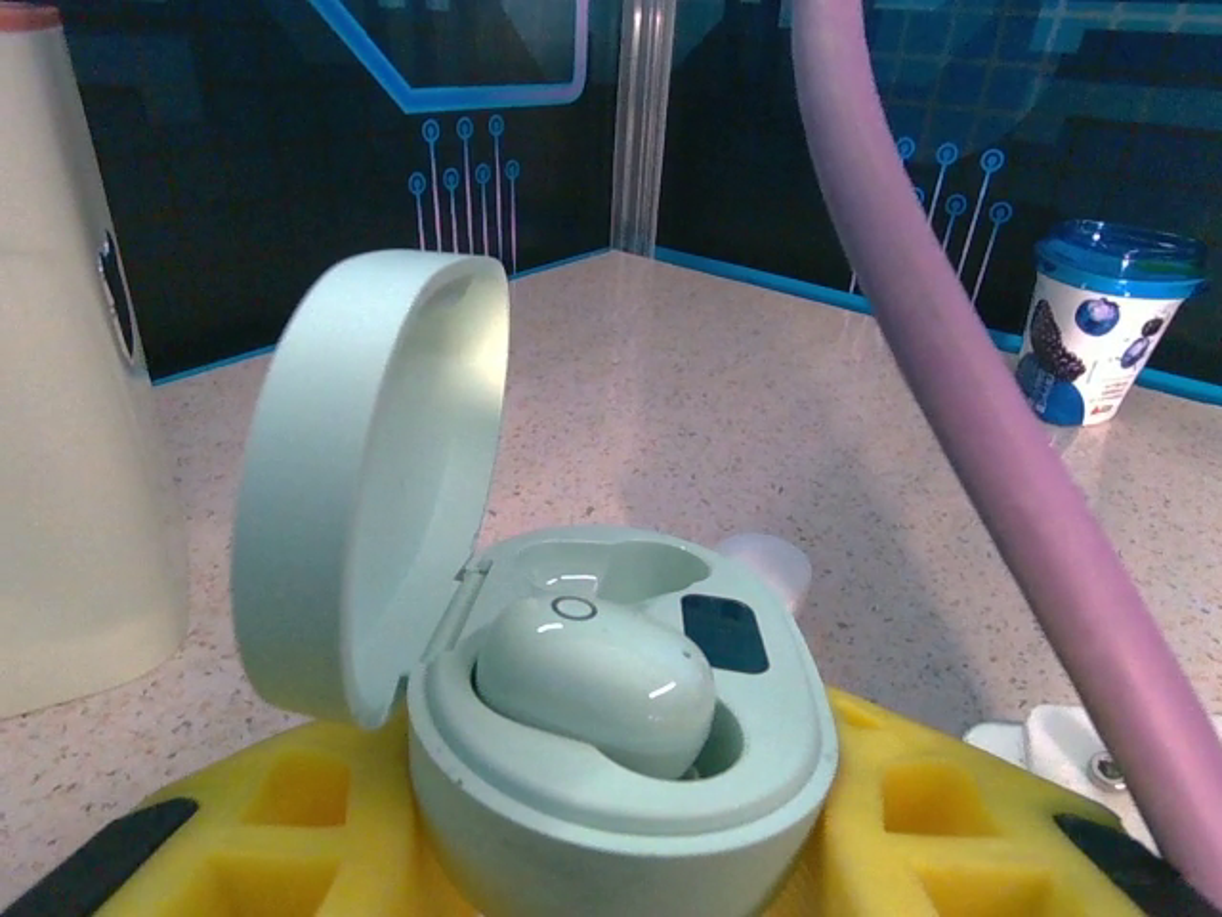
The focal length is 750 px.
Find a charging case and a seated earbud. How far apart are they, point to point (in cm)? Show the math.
Charging case: pixel (531, 831), depth: about 5.2 cm
Seated earbud: pixel (583, 669), depth: about 5.9 cm
Offset in the image plane: about 1.0 cm
Depth offset = 5.9 - 5.2 = 0.7 cm
Straight-line distance = sqrt(offset in the image plane^2 + depth offset^2) = sqrt(1.0^2 + 0.7^2) = 1.2 cm
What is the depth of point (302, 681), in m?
0.052
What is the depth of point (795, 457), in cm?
41.9
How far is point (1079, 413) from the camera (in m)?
0.464
